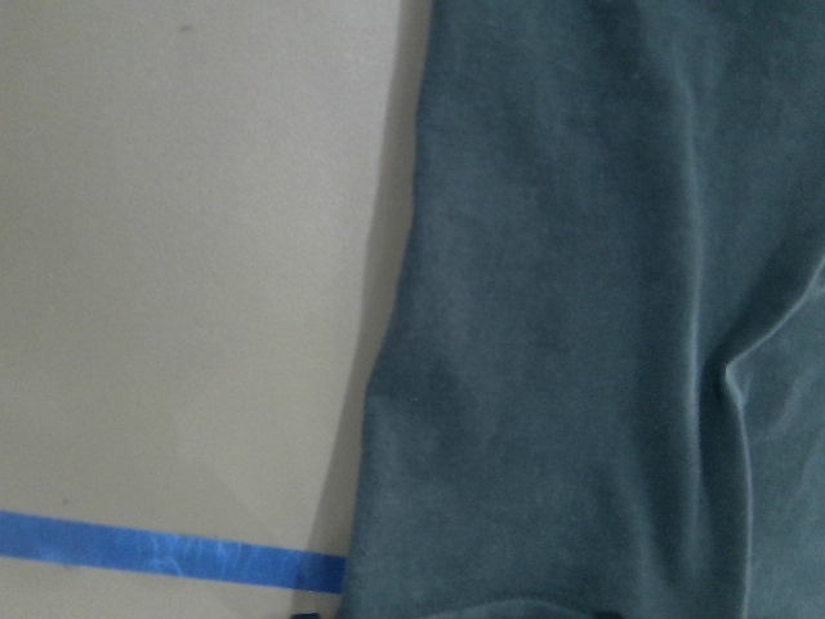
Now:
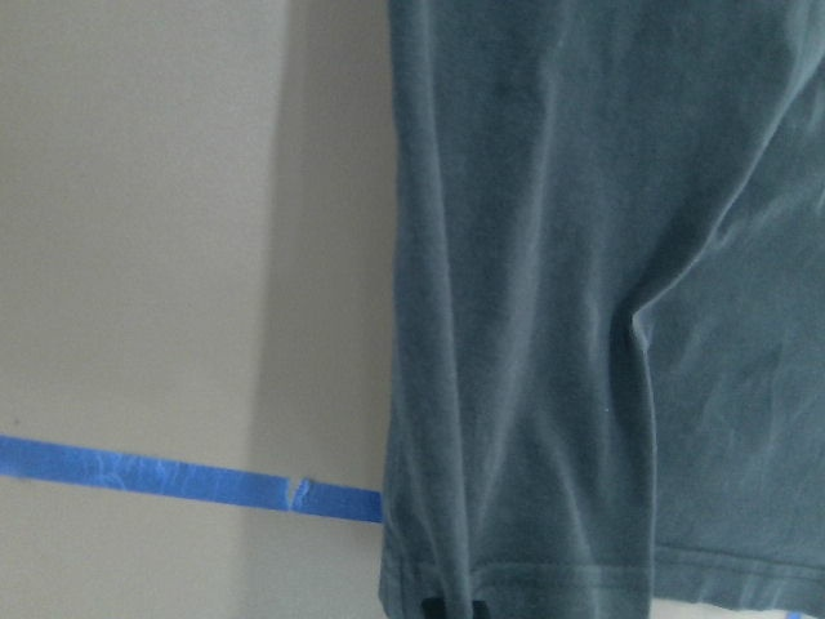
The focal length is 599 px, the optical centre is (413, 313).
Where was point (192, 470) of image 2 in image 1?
[256, 551]
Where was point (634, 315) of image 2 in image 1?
[727, 367]
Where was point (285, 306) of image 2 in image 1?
[361, 366]
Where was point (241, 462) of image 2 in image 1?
[310, 542]
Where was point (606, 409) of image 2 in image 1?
[702, 475]
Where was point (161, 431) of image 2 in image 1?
[223, 509]
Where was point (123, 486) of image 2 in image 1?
[179, 572]
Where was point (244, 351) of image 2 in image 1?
[315, 417]
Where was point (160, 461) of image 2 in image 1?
[221, 542]
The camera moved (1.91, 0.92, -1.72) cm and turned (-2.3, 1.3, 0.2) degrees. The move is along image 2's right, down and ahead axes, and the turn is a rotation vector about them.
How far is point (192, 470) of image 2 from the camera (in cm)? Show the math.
Match in image 1: (256, 551)
Lens distortion: small
With the camera's turn undone = (256, 551) rotated by (2.3, -1.3, -0.2) degrees = (245, 526)
Shift in y = 526 − 470 = 56 px
Pixels from centre = 526 − 313 = 213 px
Depth = (focal length × move down − pixels from centre × move ahead) / shift = (599 × 0.92 − 213 × (-1.72)) / 56 = (551.08 − (-366.36)) / 56 = 917.44 / 56 = 16.4 cm
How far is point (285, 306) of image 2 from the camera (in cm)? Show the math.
Match in image 1: (361, 366)
Lens distortion: small
With the camera's turn undone = (361, 366) rotated by (2.3, -1.3, -0.2) degrees = (348, 342)
Shift in x = 348 − 285 = 63 px
Pixels from centre = 348 − 413 = -65 px
Depth = (focal length × move right − pixels from centre × move ahead) / shift = (599 × 1.91 − (-65) × (-1.72)) / 63 = (1144.09 − 111.8) / 63 = 1032.29 / 63 = 16.4 cm
